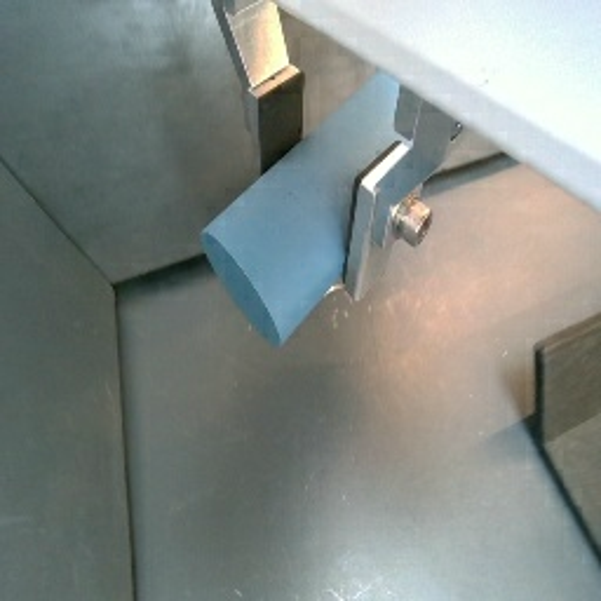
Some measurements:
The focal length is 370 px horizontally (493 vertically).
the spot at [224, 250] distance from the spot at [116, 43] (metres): 0.145
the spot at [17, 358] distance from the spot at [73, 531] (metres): 0.063
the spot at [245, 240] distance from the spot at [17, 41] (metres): 0.172
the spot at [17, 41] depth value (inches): 7.7
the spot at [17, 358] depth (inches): 6.4
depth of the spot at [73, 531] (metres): 0.150
